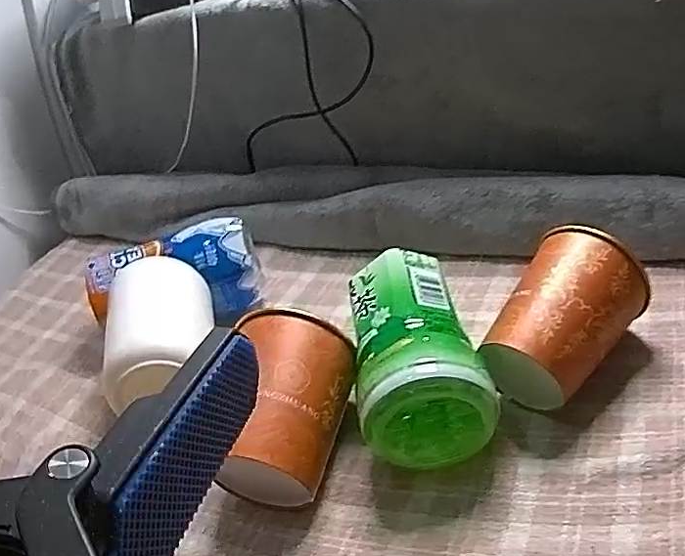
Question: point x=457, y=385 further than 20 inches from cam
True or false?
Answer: false

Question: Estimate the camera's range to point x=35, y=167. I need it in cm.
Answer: Point x=35, y=167 sits 62.2 centimeters from the camera.

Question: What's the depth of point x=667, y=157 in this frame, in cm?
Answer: From where the picture was taken, point x=667, y=157 is about 37.0 centimeters away.

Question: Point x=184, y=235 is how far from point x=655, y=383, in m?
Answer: Point x=655, y=383 and point x=184, y=235 are 0.313 meters apart.

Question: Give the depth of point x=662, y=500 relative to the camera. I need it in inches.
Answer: The estimated depth of point x=662, y=500 from the camera is 9.1 inches.

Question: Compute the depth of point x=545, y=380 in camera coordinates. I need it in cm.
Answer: From where the picture was taken, point x=545, y=380 is about 27.1 centimeters away.

